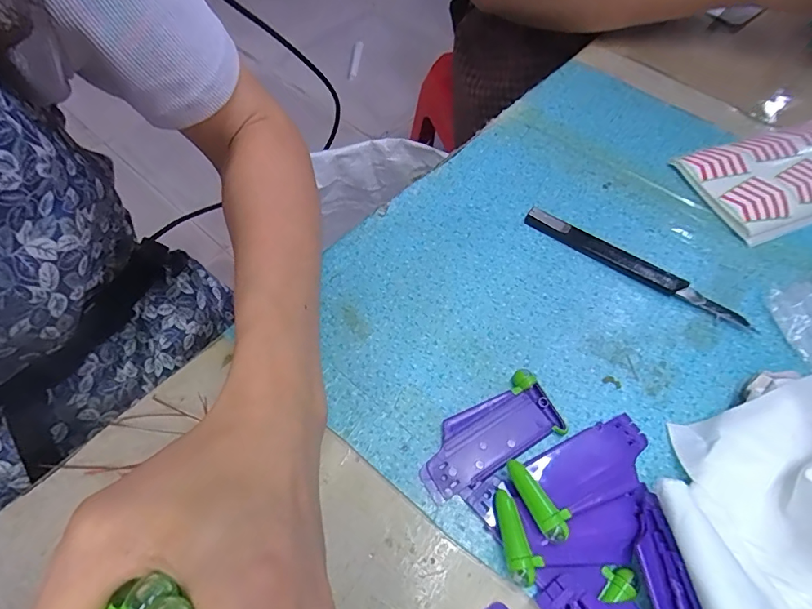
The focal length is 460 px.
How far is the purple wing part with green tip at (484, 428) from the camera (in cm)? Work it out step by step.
Endpoints: (421, 480), (547, 396)
True size ≈ 8.9 cm
Size in the image = √((547 - 421)² + (480 - 396)²) = 151 px
Distance from the camera = focal length × true size / size in the image = 460 × 8.9 / 151 = 27.1 cm
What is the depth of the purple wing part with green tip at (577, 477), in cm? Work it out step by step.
Endpoints: (520, 497), (647, 442)
True size ≈ 7.6 cm
Size in the image = √((647 - 520)² + (497 - 442)²) = 138 px
Distance from the camera = focal length × true size / size in the image = 460 × 7.6 / 138 = 25.3 cm
